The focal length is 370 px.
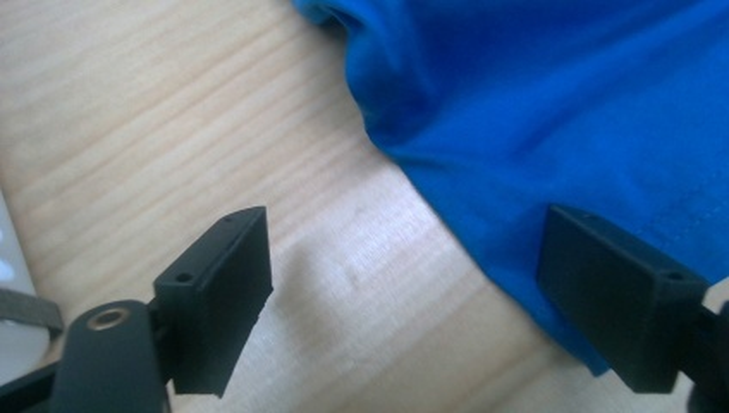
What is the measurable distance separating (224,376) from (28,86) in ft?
0.504

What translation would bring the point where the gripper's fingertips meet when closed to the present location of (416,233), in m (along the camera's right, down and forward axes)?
(0.006, 0.002, 0.001)

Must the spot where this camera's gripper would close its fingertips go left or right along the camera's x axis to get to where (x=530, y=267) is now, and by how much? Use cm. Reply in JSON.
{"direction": "right", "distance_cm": 3.6}

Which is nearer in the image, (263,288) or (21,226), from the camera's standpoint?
(263,288)

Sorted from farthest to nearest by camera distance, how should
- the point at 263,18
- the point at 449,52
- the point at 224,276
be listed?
1. the point at 263,18
2. the point at 449,52
3. the point at 224,276

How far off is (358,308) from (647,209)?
79 mm

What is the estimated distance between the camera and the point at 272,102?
0.439 feet

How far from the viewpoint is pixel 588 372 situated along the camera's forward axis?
0.097 metres

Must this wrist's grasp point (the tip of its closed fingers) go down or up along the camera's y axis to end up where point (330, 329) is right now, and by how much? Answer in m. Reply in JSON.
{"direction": "down", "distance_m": 0.029}

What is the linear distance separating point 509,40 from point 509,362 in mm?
102

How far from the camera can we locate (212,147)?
0.130m

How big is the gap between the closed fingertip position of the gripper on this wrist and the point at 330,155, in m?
0.034

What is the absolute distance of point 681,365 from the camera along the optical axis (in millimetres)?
61

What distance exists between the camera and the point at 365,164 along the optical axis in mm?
122

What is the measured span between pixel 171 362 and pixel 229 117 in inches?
3.59

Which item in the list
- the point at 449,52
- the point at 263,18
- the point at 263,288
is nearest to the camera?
the point at 263,288

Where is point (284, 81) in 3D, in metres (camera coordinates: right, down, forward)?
(-0.029, -0.045, 0.136)

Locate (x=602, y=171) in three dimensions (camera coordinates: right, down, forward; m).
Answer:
(0.064, -0.009, 0.099)

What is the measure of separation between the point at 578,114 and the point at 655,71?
0.031m

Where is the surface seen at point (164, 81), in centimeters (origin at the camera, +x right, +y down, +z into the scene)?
(-7.6, -4.8, 14.2)

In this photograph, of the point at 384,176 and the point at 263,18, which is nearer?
the point at 384,176

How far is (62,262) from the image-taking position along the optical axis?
121 millimetres

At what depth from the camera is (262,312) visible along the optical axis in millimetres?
110

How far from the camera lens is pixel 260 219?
89 mm

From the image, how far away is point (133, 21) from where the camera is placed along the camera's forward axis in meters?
0.154

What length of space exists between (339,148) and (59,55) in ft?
0.417
